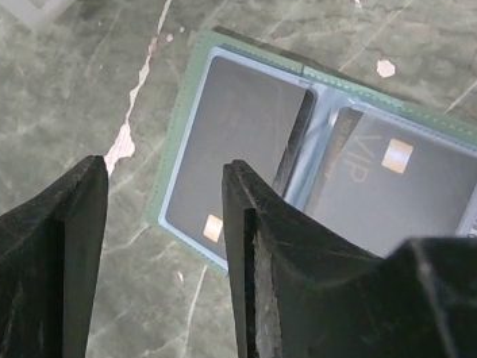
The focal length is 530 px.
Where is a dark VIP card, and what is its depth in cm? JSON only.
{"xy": [392, 183], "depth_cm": 20.2}
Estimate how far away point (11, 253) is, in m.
0.08
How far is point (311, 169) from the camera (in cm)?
22.1
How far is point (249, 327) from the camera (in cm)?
8.9
